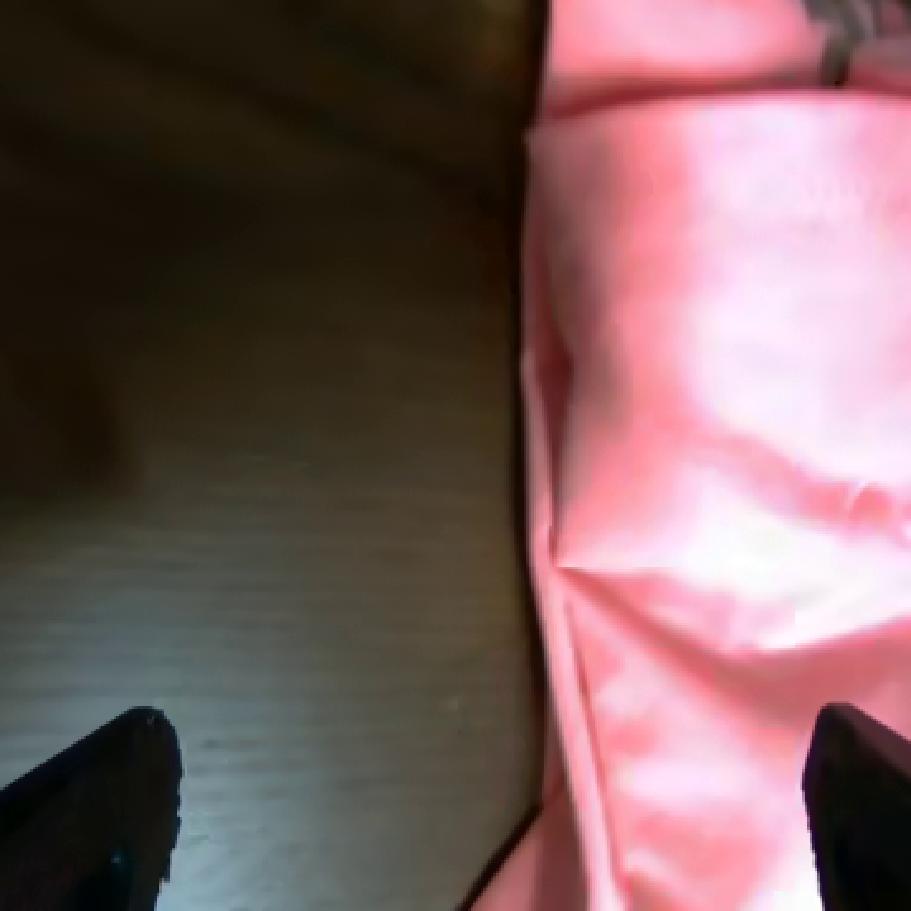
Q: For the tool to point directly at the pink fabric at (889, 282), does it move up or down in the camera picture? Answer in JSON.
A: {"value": "up"}
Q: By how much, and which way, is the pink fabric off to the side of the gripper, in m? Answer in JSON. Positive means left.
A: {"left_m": -0.078}
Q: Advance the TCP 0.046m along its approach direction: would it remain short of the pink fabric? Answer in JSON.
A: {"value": true}
